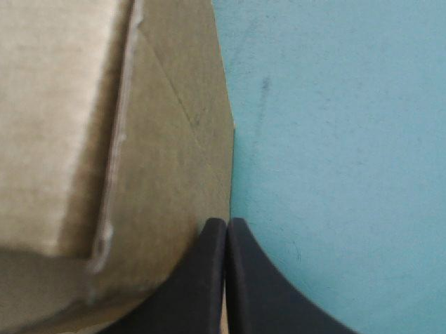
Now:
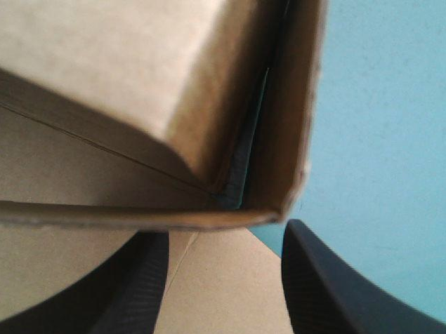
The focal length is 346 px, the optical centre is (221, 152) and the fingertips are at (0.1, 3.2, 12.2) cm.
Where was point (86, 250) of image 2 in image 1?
out of view
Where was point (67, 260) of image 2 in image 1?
out of view
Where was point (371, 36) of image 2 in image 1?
[319, 71]
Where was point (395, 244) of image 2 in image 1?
[408, 271]
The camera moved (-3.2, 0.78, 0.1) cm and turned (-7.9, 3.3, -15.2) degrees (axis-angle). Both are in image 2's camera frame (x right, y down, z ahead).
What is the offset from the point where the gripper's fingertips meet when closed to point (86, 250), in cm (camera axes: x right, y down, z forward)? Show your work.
Same point in image 1: out of view, so can't triangulate
Depth ≈ 22.5 cm
Right of the camera = (x − centre x) × depth / focal length = (86 − 221) × 22.5 / 346 = -8.8 cm
Down from the camera = (y − centre y) × depth / focal length = (250 − 152) × 22.5 / 346 = 6.4 cm
Offset = (right, down, depth) − fingertips = (-8.8, 6.4, 22.5) − (0.1, 3.2, 12.2) = (-8.9, 3.2, 10.3) cm
Would the fingertips close on that exact spot? no
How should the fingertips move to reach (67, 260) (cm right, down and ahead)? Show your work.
Same point in image 1: out of view, so can't triangulate
Depth ≈ 22.4 cm
Right of the camera = (x − centre x) × depth / focal length = (67 − 221) × 22.4 / 346 = -10.0 cm
Down from the camera = (y − centre y) × depth / focal length = (260 − 152) × 22.4 / 346 = 7.0 cm
Offset = (right, down, depth) − fingertips = (-10.0, 7.0, 22.4) − (0.1, 3.2, 12.2) = (-10.1, 3.8, 10.2) cm
Would the fingertips close on that exact spot? no
